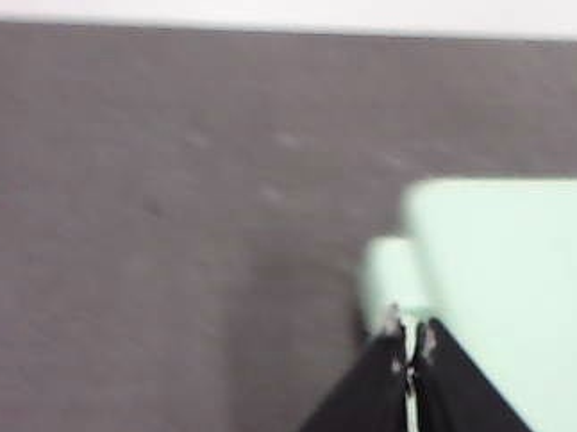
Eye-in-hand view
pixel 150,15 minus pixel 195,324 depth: 11 inches
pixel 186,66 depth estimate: 27 inches
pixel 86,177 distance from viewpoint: 22 inches
